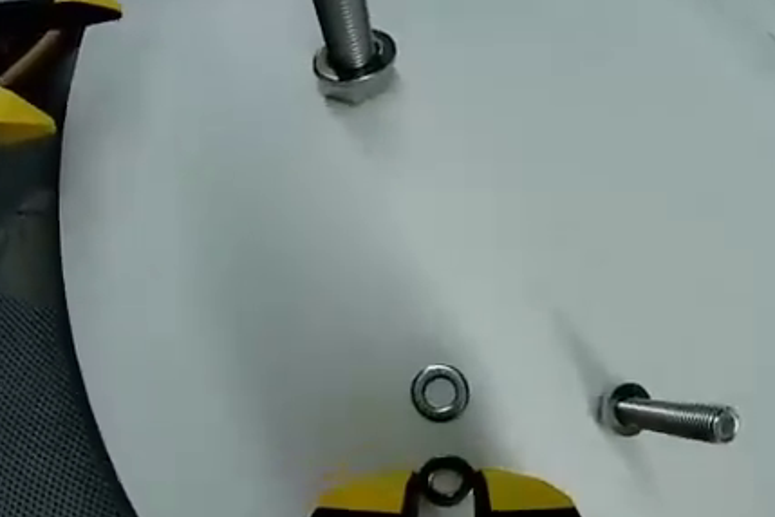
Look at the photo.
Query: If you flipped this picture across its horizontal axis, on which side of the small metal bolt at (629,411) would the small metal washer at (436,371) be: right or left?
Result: Left.
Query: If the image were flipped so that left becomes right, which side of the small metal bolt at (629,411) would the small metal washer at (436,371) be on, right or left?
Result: Right.
